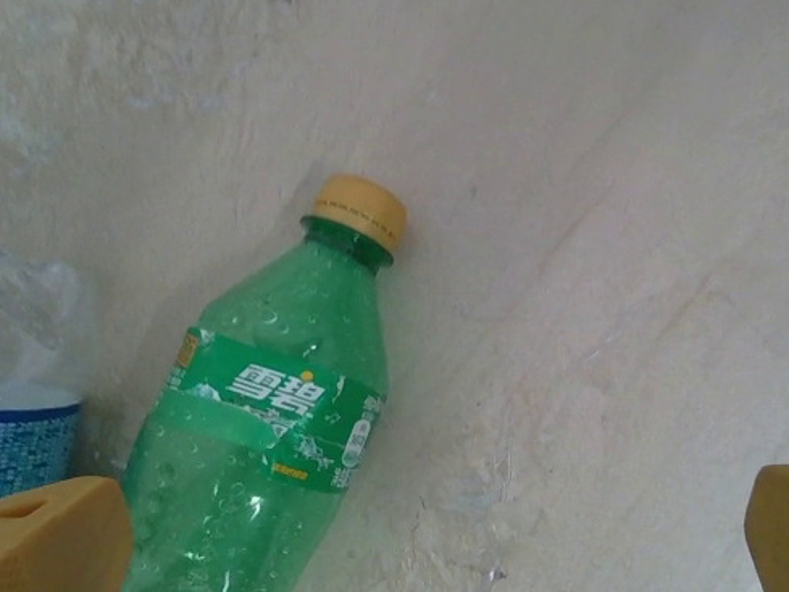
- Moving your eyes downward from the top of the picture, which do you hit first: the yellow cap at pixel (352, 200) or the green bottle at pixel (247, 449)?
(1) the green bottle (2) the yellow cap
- (2)
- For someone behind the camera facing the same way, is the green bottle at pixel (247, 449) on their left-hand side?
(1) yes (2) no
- (1)
